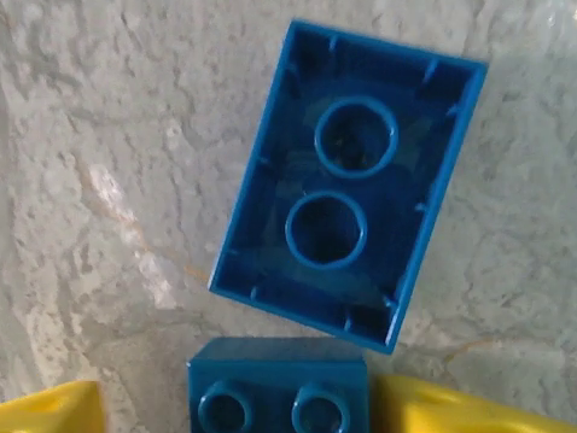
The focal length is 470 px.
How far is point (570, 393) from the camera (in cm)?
8.9
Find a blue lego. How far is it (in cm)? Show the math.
Pixel: (367, 116)
Edges: (297, 321), (389, 44)
Size in the image = sqrt((389 - 297)^2 + (321 - 44)^2) = 292 px
Actual size ≈ 4.7 cm
Distance = focal length * actual size / size in the image = 470 * 4.7 / 292 = 7.6 cm
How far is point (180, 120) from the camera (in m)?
0.104
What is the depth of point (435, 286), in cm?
9.4
